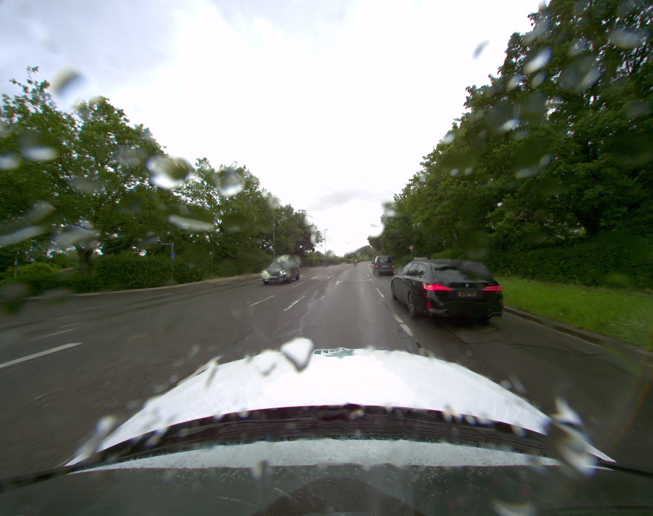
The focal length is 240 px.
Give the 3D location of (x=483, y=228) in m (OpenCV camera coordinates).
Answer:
(8.64, -1.55, 13.89)

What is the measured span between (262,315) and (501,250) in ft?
57.9

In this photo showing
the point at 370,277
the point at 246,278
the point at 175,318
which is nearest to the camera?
the point at 175,318

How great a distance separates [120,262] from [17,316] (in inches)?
430

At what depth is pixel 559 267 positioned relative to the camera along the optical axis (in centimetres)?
1102

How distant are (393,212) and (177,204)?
28771mm

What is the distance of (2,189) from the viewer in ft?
42.5

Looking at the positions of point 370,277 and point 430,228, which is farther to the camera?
point 370,277

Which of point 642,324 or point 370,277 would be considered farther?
point 370,277

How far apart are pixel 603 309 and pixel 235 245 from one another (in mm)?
26532

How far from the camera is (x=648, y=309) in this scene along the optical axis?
4529 mm

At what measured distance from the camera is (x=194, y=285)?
18875 millimetres

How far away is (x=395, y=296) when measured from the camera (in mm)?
8762

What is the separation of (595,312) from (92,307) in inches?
605

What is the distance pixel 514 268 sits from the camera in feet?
47.3

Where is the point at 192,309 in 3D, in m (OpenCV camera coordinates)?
(-4.59, 1.71, 8.09)

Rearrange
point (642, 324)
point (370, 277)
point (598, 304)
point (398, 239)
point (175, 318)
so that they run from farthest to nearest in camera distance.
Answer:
point (398, 239) → point (370, 277) → point (175, 318) → point (598, 304) → point (642, 324)

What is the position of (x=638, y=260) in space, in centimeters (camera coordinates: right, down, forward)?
(1006, 14, 801)

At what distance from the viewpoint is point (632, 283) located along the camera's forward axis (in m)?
8.36

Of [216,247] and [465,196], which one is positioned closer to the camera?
[465,196]

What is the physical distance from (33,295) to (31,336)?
18193 mm

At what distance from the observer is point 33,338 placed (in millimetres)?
5313

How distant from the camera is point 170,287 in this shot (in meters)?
18.0
